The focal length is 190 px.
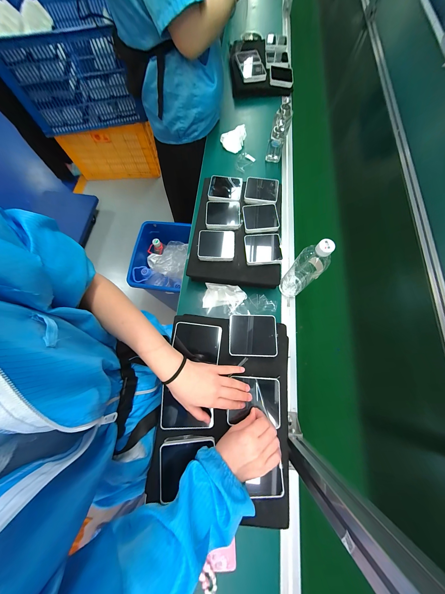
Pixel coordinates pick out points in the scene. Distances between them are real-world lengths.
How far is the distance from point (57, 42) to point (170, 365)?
1.750 metres

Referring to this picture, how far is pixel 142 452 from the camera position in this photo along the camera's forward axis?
335mm

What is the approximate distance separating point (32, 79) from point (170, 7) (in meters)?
1.264

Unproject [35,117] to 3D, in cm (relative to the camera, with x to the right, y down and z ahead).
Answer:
(-118.4, -113.4, 123.3)

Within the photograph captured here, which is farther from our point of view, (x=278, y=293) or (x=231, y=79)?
(x=231, y=79)

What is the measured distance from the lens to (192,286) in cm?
58.6

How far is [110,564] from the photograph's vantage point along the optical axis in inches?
8.58

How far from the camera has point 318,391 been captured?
0.506 meters

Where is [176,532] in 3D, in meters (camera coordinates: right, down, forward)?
(-0.054, 0.276, 0.228)

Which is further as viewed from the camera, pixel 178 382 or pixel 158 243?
pixel 158 243

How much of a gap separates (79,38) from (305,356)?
1.813 meters

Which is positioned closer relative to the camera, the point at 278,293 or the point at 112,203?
the point at 278,293

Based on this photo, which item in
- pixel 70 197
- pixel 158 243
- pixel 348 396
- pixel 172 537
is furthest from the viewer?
pixel 70 197

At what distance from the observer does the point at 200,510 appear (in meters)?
0.258

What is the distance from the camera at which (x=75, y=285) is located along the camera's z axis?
0.796 ft

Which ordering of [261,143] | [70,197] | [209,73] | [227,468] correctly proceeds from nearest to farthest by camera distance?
[227,468] < [209,73] < [261,143] < [70,197]

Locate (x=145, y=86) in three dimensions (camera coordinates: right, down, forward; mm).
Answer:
(-256, -696, 645)

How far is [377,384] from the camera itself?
1010 mm

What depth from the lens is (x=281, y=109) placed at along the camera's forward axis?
698mm

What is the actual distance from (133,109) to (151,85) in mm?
929

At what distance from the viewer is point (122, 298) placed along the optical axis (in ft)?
1.052

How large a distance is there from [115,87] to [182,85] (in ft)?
3.241

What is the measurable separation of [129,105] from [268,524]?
2010mm
